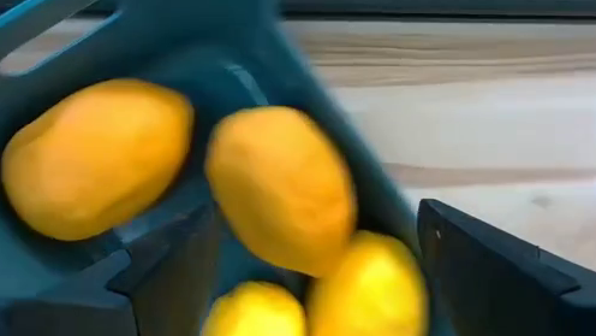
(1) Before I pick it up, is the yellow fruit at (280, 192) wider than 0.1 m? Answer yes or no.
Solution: No.
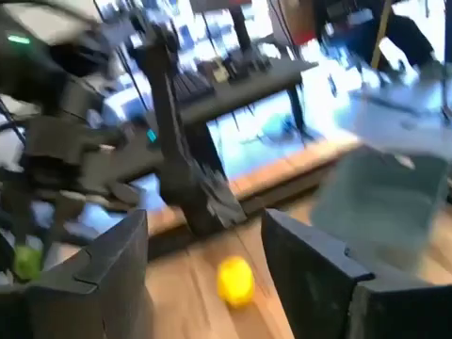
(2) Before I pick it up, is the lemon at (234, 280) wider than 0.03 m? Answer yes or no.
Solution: Yes.
